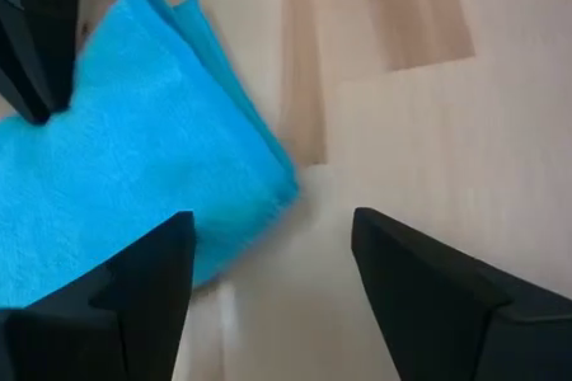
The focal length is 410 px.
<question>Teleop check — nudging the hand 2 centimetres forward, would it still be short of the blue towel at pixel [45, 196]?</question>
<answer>Yes</answer>
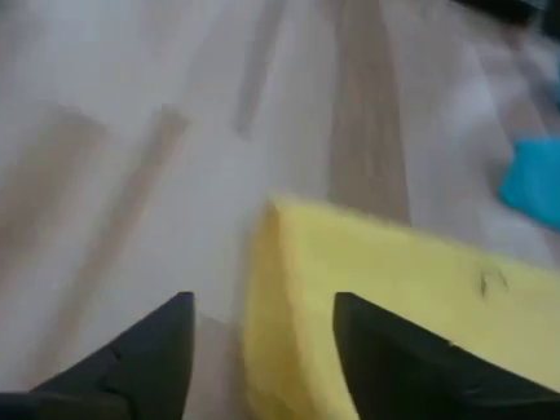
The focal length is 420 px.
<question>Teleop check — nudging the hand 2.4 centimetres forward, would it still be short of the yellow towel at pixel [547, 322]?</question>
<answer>Yes</answer>
